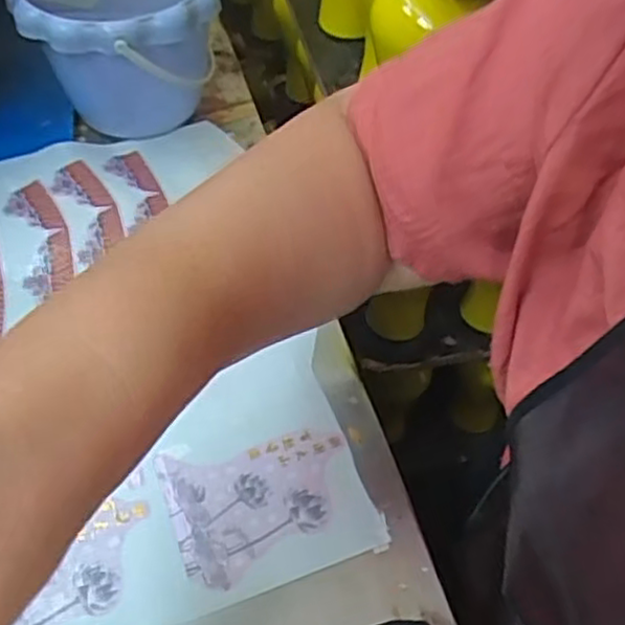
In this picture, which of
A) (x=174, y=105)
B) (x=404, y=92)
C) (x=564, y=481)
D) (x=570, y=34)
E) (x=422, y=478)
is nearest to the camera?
(x=570, y=34)

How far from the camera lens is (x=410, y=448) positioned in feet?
3.389

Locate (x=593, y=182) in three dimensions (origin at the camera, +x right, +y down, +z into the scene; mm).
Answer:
(99, -45, 264)

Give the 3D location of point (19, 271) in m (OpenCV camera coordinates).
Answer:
(-0.207, -0.028, 0.520)

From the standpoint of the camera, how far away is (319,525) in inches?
15.79

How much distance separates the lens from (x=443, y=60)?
28.9cm

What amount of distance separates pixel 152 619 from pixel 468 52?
0.991 ft

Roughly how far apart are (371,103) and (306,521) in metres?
0.223

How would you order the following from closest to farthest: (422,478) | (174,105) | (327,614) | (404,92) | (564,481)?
(564,481) < (404,92) < (327,614) < (174,105) < (422,478)

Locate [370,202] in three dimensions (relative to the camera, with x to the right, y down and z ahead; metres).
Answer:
(0.025, -0.047, 0.320)

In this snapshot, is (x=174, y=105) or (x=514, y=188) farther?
(x=174, y=105)

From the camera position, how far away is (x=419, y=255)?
0.332 metres

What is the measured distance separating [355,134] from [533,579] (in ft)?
0.659

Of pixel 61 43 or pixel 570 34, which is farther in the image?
pixel 61 43

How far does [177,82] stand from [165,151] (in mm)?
66

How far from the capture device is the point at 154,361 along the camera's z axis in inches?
8.55

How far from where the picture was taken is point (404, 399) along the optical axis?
0.953 metres

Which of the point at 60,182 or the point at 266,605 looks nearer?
the point at 266,605

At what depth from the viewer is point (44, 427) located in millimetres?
184

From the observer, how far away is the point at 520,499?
0.983 ft

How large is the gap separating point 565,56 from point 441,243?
0.311 ft

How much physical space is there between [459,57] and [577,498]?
16.9cm

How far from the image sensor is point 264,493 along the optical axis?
412mm
